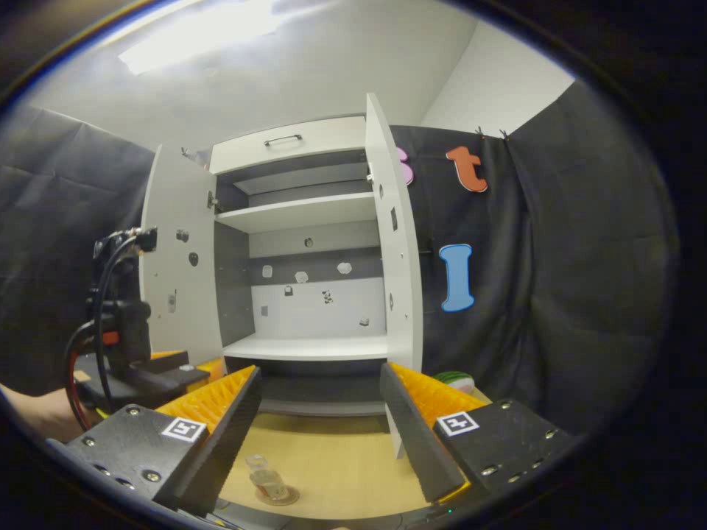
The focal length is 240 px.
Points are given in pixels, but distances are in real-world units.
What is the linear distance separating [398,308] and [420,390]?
0.302 meters

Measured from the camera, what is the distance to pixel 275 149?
0.614 metres

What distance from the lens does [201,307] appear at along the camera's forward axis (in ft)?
1.651

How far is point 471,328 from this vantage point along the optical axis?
0.944 metres

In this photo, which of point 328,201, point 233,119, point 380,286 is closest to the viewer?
point 328,201

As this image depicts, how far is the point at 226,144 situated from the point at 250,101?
63.60 inches

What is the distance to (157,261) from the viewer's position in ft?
1.187

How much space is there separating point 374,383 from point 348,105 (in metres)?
2.562

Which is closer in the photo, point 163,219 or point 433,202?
point 163,219

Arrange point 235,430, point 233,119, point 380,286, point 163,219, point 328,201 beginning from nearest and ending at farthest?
point 235,430 < point 163,219 < point 328,201 < point 380,286 < point 233,119

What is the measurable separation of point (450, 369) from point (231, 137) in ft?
4.576

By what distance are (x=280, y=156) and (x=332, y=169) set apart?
198mm

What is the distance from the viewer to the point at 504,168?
0.969 m

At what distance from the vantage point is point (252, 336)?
2.633ft

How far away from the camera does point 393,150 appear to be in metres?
0.334

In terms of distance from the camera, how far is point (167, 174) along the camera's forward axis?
387mm

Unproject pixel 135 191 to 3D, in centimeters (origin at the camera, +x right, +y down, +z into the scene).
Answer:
(-78.2, -32.4, 54.9)

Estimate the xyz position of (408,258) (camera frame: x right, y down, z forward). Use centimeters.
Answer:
(7.7, -1.1, 32.2)

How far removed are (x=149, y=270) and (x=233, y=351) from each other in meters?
0.383

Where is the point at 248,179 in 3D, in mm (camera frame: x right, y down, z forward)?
(-358, -346, 724)

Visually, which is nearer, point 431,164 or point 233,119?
point 431,164

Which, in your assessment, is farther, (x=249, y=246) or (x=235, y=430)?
(x=249, y=246)

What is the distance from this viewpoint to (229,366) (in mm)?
580
